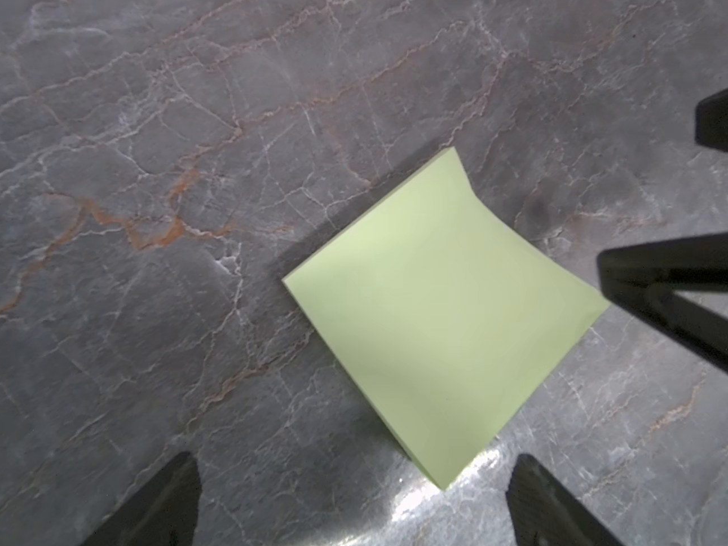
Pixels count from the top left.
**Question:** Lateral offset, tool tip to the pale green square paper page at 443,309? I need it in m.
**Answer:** Estimate: 0.032 m right.

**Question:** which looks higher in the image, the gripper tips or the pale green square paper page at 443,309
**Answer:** In the image, the pale green square paper page at 443,309 appears higher than the gripper tips.

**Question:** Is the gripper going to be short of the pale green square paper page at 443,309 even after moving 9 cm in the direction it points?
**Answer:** no

